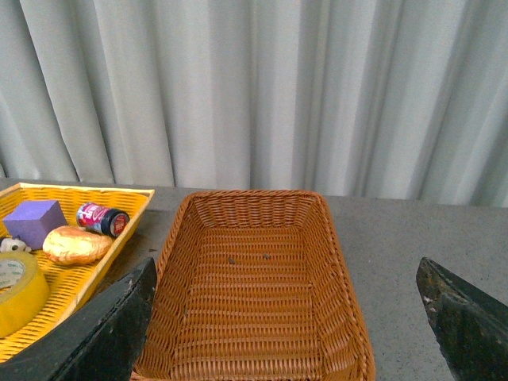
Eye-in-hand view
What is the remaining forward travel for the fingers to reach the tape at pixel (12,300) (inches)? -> Approximately 7.2 inches
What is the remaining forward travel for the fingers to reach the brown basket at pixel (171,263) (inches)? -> Approximately 9.5 inches
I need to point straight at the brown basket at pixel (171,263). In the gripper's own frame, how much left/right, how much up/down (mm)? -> Left by 119 millimetres / down by 218 millimetres
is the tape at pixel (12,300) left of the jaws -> Yep
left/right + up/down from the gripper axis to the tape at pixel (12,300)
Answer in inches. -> Left by 11.7 inches / down by 9.0 inches
